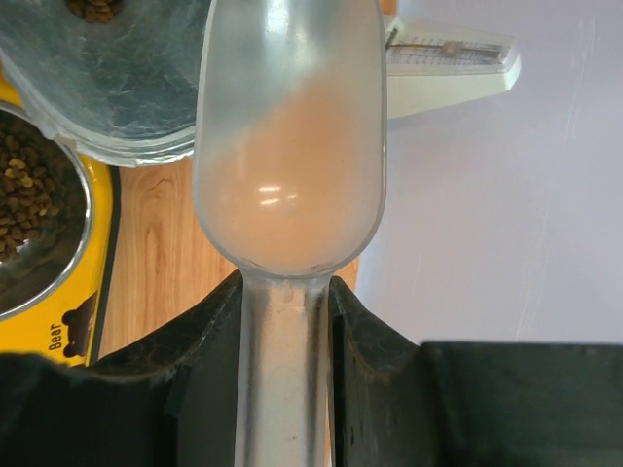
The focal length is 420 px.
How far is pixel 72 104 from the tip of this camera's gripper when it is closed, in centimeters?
12.2

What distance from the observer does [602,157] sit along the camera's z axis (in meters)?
0.464

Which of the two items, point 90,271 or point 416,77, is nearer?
point 90,271

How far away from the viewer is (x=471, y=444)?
30mm

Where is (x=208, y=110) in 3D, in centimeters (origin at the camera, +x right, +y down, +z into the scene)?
(-3.3, -3.9, 13.3)

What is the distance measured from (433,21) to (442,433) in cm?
63.8

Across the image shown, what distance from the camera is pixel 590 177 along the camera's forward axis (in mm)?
472

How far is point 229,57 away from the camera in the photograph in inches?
5.26

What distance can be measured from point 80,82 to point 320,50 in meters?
0.126

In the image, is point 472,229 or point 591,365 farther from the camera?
point 472,229

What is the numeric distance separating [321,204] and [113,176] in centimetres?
26.0

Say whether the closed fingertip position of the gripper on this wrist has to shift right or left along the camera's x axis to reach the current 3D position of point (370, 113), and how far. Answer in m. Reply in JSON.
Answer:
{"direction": "right", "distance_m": 0.028}

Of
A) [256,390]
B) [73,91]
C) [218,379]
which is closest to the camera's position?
[218,379]

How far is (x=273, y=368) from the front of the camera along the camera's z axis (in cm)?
12.5

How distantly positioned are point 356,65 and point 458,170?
0.465 meters

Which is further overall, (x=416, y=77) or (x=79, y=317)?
(x=416, y=77)

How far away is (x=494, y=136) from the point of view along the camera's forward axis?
1.741 ft

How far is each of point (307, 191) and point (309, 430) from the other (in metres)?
0.073

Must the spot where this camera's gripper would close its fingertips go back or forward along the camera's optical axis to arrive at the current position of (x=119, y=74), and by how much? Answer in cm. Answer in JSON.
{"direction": "forward", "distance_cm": 6.6}

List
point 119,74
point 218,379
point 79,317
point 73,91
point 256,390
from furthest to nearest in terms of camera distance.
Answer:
point 79,317, point 119,74, point 73,91, point 256,390, point 218,379

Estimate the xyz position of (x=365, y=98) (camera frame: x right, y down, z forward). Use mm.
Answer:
(18, -44, 138)

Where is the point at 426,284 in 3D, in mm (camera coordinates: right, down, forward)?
(165, 73, 603)

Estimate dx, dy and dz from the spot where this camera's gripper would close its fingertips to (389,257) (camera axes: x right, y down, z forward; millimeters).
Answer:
(128, 19, 488)

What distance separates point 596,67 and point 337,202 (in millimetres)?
478

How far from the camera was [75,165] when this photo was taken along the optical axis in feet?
0.908

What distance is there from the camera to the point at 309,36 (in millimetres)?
135

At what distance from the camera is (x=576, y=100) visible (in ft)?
1.555
